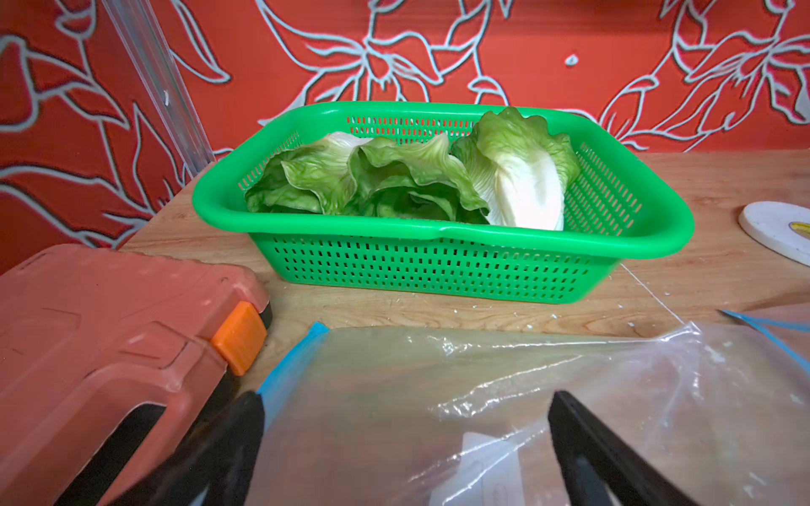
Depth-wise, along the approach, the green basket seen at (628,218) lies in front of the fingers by 15.9 cm.
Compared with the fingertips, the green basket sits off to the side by 18.4 cm right.
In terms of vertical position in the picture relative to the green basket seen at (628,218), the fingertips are further down.
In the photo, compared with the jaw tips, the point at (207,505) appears lower.
